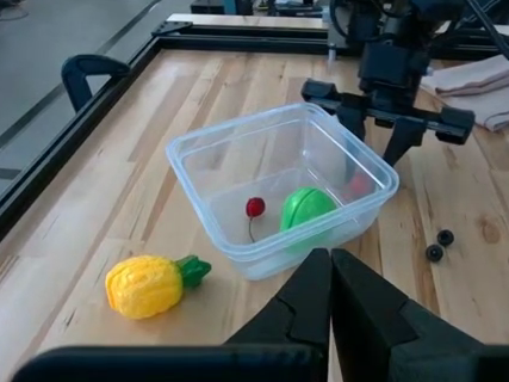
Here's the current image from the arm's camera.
In this photo, which edge of the tiny red cherry at pixel 256,205 faces toward the yellow fruit at pixel 148,279: left or right? left
To push the yellow fruit at pixel 148,279 away from the tiny red cherry at pixel 256,205, which side of the yellow fruit at pixel 148,279 does my hand go on, right or left, from the camera's view? right
